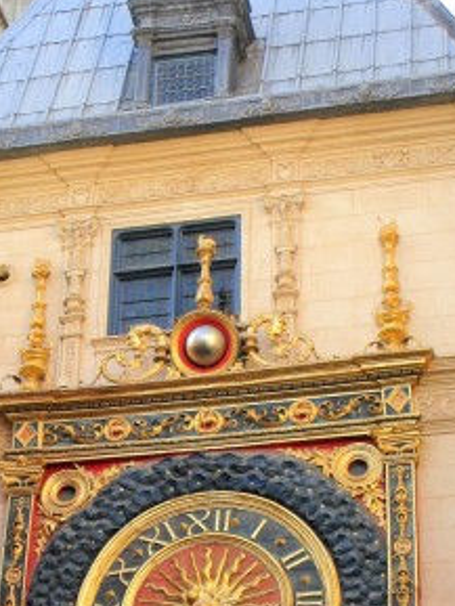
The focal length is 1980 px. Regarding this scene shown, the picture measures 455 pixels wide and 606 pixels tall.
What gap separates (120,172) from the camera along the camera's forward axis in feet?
59.1

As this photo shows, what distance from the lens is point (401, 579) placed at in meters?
14.9

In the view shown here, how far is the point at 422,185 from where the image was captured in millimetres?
17169

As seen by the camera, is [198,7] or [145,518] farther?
[198,7]

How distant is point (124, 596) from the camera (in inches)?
608

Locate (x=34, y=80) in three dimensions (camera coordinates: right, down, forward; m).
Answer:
(-1.96, -2.25, 20.34)

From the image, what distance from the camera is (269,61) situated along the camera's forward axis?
19.7 m

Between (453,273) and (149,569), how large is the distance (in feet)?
11.8

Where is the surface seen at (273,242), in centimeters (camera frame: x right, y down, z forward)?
(40, -52, 1718)

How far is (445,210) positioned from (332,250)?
1.02 meters

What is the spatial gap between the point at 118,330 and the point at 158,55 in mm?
3634

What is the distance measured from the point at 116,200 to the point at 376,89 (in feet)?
8.25

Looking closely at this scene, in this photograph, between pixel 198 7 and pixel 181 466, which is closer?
pixel 181 466

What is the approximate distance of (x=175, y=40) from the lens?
64.3 ft

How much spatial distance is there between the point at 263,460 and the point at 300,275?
1911 mm

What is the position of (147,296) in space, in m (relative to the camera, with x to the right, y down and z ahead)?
(-0.70, -0.05, 17.35)

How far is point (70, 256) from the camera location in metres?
17.6

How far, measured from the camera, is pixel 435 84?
685 inches

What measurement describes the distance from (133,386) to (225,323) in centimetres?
94

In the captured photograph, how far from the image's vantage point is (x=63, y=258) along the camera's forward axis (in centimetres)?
1763
